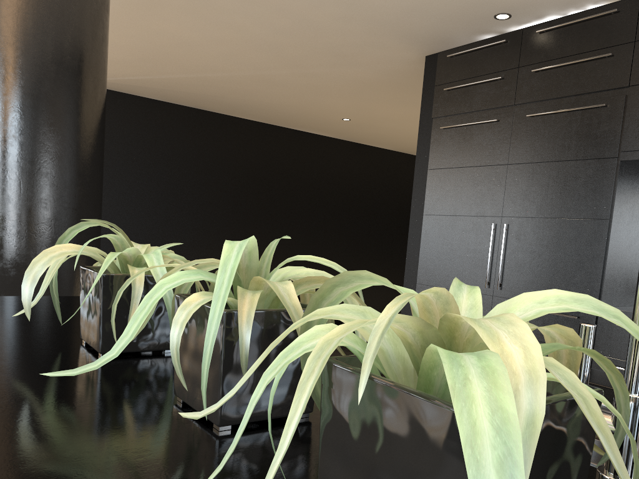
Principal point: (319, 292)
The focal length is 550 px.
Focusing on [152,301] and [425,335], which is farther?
[152,301]

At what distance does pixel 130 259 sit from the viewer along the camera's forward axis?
1.00 metres

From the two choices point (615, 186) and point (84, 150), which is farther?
point (615, 186)

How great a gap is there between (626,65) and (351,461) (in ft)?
11.0

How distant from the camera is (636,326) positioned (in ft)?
1.35

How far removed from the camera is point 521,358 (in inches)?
12.5

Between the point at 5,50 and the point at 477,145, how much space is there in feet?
9.29

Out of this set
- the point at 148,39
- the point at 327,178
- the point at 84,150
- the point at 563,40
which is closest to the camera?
the point at 84,150

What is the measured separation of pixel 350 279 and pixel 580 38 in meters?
3.44

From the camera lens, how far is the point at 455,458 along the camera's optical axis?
325 millimetres

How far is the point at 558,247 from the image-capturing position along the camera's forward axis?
3.32 meters

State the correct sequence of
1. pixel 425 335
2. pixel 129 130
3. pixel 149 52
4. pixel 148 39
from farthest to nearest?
1. pixel 129 130
2. pixel 149 52
3. pixel 148 39
4. pixel 425 335

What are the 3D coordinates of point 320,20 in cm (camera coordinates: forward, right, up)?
(368, 1, 182)

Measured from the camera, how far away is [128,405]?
0.72 m

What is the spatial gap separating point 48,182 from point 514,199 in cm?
271

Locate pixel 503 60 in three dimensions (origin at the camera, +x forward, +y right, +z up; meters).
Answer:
(3.63, 1.21, 1.53)

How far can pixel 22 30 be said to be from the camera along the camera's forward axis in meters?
2.30

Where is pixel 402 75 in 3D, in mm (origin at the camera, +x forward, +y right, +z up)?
(4750, 718, 1873)

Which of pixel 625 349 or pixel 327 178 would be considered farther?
pixel 327 178

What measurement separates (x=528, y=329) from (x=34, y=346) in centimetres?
93

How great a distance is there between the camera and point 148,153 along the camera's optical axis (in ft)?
21.3

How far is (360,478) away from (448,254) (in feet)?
12.3

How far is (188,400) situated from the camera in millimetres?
721
